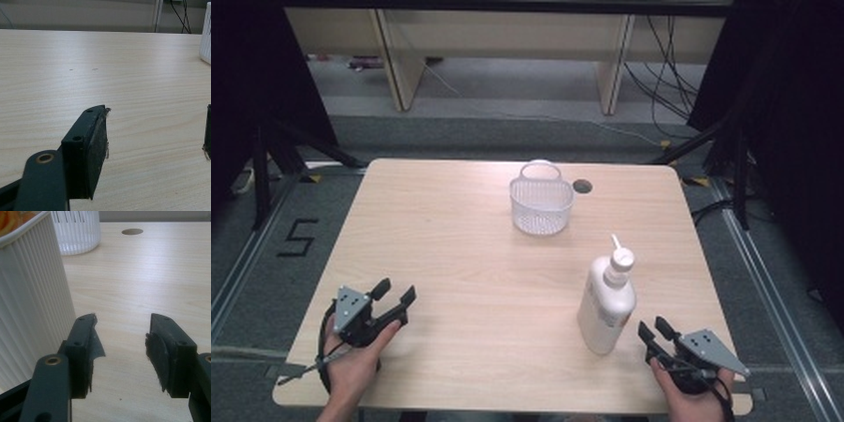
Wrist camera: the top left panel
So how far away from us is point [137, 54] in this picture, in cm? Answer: 36.9
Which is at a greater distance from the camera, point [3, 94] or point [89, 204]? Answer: point [3, 94]
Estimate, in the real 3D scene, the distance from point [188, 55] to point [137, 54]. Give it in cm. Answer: 10.7
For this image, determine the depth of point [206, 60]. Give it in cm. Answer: 34.7
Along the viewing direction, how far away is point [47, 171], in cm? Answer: 6.4
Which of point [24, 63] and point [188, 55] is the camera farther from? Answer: point [188, 55]
